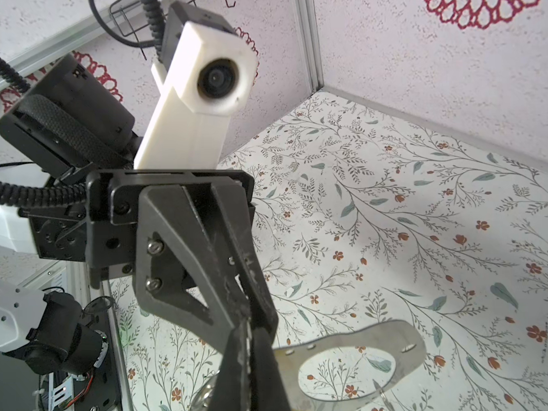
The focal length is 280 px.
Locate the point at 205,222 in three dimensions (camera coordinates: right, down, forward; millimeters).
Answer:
(-39, 9, 153)

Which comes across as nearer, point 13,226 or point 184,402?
point 13,226

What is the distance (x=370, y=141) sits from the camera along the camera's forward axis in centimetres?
61.2

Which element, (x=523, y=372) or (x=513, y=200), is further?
(x=513, y=200)

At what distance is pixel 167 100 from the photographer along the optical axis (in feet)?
0.428

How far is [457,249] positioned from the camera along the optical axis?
1.413ft

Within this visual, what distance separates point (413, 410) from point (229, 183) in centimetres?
34.0

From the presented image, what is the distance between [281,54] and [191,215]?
0.728 metres

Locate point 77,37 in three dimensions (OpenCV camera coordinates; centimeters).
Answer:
(-35.8, -28.7, 45.5)

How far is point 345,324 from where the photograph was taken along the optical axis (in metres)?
0.406

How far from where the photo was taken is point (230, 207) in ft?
0.474

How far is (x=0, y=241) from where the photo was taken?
20.1 centimetres

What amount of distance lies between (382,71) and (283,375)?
2.021 ft

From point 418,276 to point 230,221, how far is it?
0.371 metres

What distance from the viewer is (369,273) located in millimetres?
440

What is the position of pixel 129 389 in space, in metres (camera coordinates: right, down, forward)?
(-0.225, 0.266, 0.424)

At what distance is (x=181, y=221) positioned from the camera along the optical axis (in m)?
0.123

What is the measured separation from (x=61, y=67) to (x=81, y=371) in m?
0.460

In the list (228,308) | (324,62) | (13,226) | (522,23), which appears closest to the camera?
(228,308)

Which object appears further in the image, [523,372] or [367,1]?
[367,1]

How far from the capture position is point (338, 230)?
1.636ft

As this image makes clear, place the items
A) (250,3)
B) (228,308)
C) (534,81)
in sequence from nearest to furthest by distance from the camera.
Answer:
1. (228,308)
2. (534,81)
3. (250,3)
